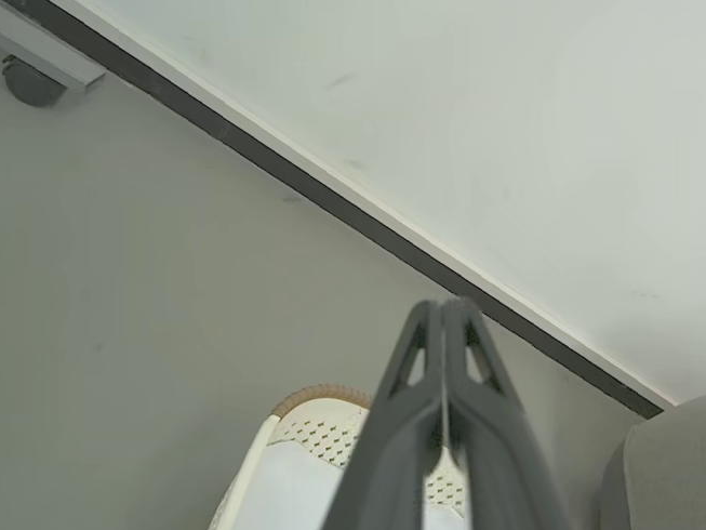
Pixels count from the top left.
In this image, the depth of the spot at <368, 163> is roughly 77.9 cm.
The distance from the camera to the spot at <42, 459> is 47.6 cm.
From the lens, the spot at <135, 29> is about 75.0 cm away.
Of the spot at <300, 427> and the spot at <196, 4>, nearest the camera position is the spot at <300, 427>.
